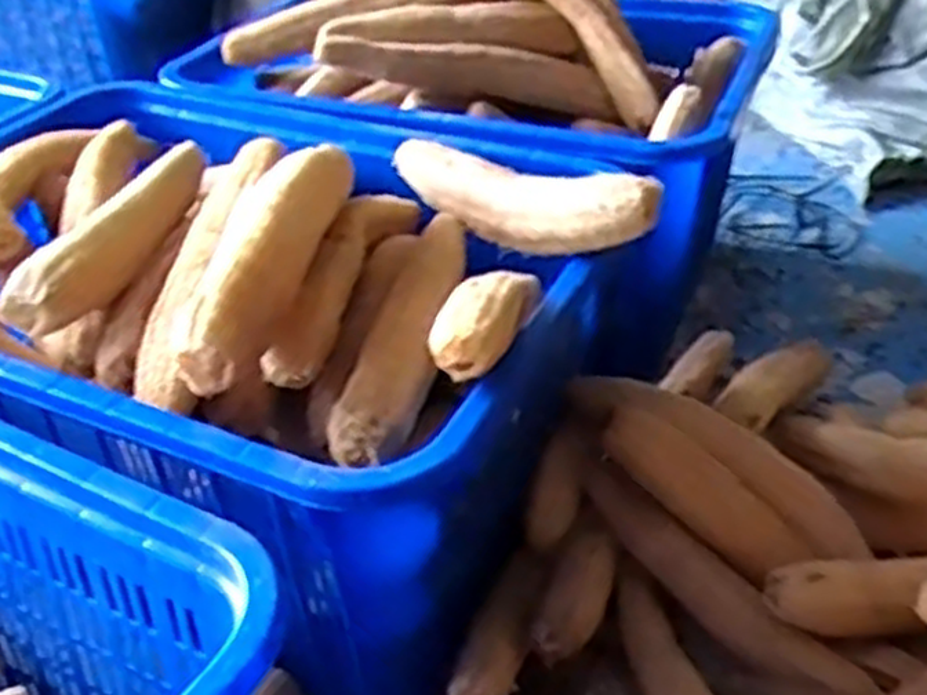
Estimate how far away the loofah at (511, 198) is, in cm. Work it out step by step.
Edges: (393, 164), (659, 209)
Actual span ≈ 27.5 cm
Span in pixels = √((659 − 393)² + (209 − 164)²) = 270 px
Focal length ≈ 990 px
Distance = focal length × actual span / span in pixels = 990 × 27.5 / 270 = 100.8 cm
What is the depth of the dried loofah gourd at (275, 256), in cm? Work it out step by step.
Edges: (322, 144), (189, 391)
Actual span ≈ 24.8 cm
Span in pixels = √((322 − 189)² + (391 − 144)²) = 281 px
Distance = focal length × actual span / span in pixels = 990 × 24.8 / 281 = 87.4 cm
